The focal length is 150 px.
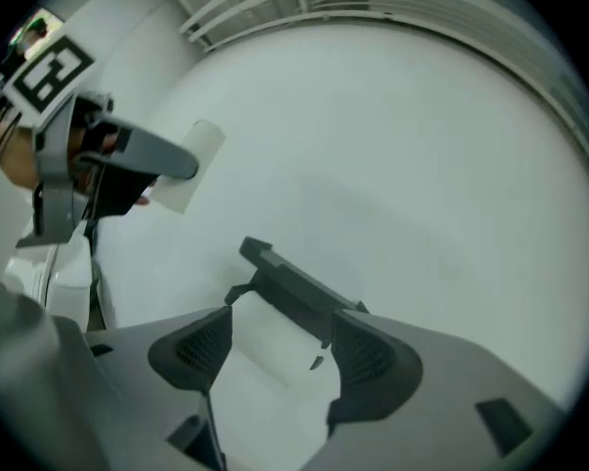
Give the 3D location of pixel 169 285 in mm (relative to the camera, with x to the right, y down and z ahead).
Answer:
(-323, 133, 309)

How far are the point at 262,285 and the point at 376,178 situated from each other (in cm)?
26.0

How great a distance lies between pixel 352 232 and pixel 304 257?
0.276ft

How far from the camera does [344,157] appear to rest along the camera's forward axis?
0.247 meters

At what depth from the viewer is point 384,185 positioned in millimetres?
220

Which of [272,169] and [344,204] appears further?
[272,169]

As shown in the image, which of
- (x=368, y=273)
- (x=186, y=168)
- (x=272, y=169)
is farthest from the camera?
(x=272, y=169)

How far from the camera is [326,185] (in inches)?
9.73

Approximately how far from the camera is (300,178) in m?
0.263

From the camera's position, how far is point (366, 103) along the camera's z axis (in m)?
0.256

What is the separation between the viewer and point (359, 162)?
0.238 metres

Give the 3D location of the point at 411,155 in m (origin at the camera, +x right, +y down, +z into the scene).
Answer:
(0.211, -0.142, 0.214)

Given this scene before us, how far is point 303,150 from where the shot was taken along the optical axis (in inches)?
10.74

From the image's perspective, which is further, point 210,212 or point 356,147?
point 210,212

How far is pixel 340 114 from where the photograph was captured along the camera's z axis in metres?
0.267

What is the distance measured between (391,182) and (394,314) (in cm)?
20.6

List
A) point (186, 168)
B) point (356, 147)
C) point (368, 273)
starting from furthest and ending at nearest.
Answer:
point (356, 147) → point (368, 273) → point (186, 168)

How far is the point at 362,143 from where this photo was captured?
0.243m

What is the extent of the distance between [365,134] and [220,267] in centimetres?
38.8

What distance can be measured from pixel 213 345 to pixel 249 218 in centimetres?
22.8

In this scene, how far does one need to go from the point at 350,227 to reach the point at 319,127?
0.221 metres

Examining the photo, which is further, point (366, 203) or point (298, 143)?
point (298, 143)

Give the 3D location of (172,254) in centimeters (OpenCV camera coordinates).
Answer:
(-32.3, 5.3, 32.8)
